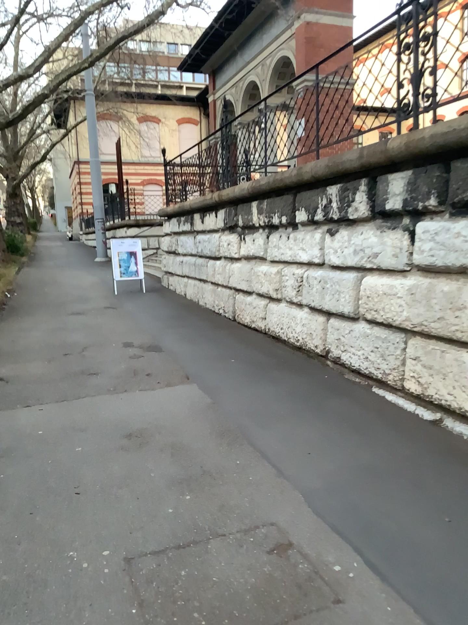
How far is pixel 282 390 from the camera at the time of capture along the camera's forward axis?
448cm

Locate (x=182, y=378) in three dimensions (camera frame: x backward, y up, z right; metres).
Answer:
(-4.89, -0.69, -0.47)

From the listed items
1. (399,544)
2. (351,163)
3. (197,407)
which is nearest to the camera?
(399,544)

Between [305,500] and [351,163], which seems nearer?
[305,500]

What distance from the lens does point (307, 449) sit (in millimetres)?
3309

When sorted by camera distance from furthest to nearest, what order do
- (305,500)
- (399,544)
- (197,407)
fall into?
1. (197,407)
2. (305,500)
3. (399,544)

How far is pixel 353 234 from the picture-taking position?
4684 mm

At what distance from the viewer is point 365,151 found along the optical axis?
434cm

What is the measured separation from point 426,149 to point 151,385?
9.74 ft

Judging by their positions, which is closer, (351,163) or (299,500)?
(299,500)

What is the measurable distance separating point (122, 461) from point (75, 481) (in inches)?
12.7

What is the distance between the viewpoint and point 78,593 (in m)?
2.05

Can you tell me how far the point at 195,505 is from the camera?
8.81 feet

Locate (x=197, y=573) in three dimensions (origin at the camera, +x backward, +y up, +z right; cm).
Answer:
(-215, -111, -15)

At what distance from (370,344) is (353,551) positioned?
2378mm

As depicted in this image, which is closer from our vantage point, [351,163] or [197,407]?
[197,407]

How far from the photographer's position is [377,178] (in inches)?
171

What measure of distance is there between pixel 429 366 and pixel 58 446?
263 cm

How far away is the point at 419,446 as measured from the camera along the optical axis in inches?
130

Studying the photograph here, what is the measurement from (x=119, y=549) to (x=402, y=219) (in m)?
3.08

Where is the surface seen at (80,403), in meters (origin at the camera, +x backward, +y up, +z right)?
(-4.23, -0.79, -1.24)

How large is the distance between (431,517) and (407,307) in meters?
1.83

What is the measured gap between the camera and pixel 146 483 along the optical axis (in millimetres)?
2914
